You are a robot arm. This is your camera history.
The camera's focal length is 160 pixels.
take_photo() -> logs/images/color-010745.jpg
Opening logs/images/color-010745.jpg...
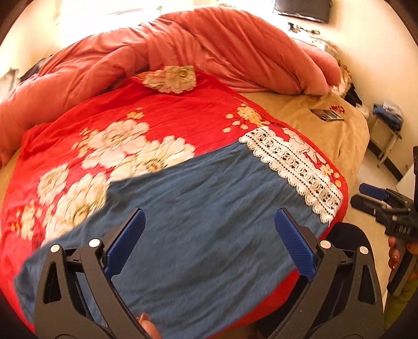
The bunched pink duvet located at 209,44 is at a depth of 44.5 cm.
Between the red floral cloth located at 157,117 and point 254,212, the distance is 31.3 cm.
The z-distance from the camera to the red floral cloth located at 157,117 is 37.0 cm.
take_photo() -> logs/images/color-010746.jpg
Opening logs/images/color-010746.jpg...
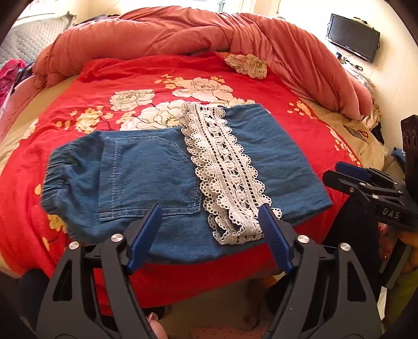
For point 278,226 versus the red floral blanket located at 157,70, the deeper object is the red floral blanket located at 157,70.
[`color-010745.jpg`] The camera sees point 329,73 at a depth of 45.2 cm.
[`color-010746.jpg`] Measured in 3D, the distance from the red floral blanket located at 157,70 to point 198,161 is 44.5 cm.
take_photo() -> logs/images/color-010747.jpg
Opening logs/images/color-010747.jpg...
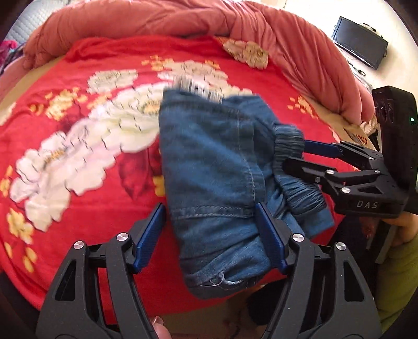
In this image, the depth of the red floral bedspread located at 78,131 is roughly 15.1 cm.
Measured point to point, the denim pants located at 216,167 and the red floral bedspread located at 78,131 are 18.0 cm apart.
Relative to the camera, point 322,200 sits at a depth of 11.7 cm.
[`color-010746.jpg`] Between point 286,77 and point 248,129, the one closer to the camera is point 248,129.
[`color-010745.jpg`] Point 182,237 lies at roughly 17.0 cm from the camera.
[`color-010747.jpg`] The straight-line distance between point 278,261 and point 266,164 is 9.6 cm.
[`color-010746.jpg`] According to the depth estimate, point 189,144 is 20.6 cm from the camera.
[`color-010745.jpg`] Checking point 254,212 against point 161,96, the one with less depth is point 254,212.
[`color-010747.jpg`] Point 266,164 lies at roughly 14.2 cm from the camera.
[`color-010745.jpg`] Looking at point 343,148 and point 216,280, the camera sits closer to point 216,280.
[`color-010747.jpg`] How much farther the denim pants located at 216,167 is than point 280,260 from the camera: 5.3 cm.
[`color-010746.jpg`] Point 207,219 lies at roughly 15.0 cm from the camera.
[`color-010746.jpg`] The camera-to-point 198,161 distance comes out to 18.5 cm.
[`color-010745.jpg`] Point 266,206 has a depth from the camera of 19.4 cm.
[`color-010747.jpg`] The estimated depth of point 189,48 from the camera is 42.0 cm.
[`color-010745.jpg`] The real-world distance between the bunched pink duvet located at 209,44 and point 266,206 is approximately 54.4 cm.
